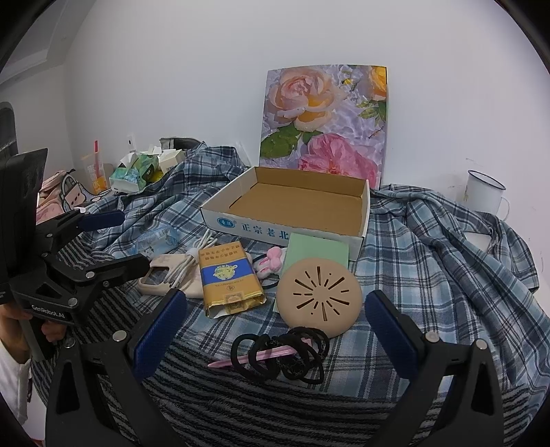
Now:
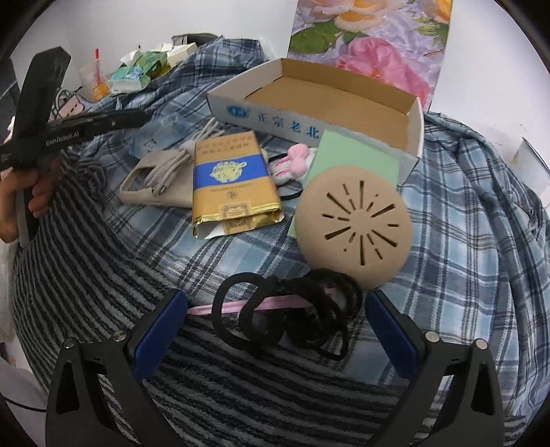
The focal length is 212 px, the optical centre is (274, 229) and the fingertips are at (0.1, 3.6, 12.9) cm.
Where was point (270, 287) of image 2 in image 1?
[265, 341]
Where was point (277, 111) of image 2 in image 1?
[256, 221]
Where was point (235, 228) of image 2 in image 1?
[234, 310]
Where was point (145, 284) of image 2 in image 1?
[176, 349]
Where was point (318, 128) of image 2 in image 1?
[287, 231]
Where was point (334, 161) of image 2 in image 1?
[299, 256]
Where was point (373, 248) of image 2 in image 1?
[332, 309]
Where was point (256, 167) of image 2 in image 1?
[244, 268]
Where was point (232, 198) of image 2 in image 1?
[231, 290]
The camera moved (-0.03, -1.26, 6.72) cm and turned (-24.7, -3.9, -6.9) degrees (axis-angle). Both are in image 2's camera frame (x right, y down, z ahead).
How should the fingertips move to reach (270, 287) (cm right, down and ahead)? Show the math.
In image 1: (265, 341)
Lens distortion: too large to triangulate
Depth ≈ 9.6 cm
Right of the camera = (x - centre x) · depth / focal length = (270 - 274) · 9.6 / 212 = -0.2 cm
Down from the camera = (y - centre y) · depth / focal length = (287 - 229) · 9.6 / 212 = 2.6 cm
From the fingertips = (right, down, depth) - fingertips = (-0.2, 2.6, 9.6) - (0.1, 3.6, 12.9) = (-0.3, -1.0, -3.3) cm
Between the fingers? no
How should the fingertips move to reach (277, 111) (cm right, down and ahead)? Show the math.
In image 1: (256, 221)
Lens distortion: too large to triangulate
Depth ≈ 18.0 cm
Right of the camera ≈ 0.3 cm
Down from the camera ≈ -11.3 cm
From the fingertips = (right, down, depth) - fingertips = (0.3, -11.3, 18.0) - (0.1, 3.6, 12.9) = (0.2, -14.9, 5.1) cm
Between the fingers? no
